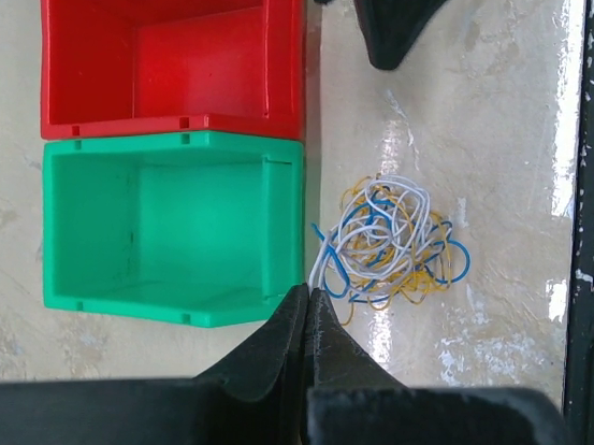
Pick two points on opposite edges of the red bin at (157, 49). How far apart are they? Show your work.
Physical size ≈ 18.2 cm
Edges: (43, 53), (302, 52)
Size in pixels = √((302 - 43)² + (53 - 52)²) = 259 px
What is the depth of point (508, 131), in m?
0.271
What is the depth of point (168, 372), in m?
0.362
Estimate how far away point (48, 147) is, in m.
0.293
